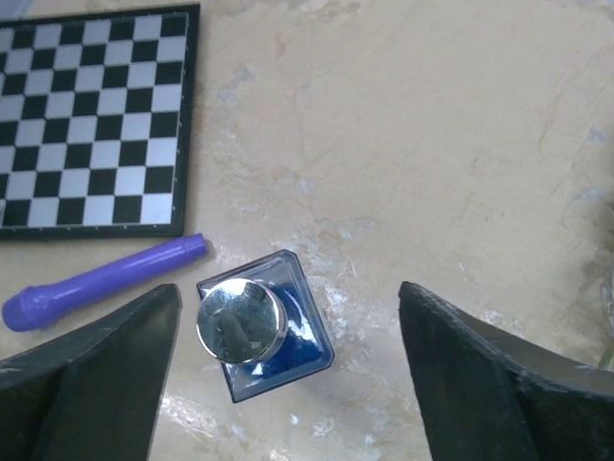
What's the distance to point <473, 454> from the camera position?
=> 9.6 centimetres or so.
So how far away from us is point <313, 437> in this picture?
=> Maybe 44.0 centimetres.
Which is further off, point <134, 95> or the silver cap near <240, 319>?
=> Point <134, 95> sits farther back.
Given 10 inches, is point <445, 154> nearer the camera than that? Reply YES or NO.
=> NO
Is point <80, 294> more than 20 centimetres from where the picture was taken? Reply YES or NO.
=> YES
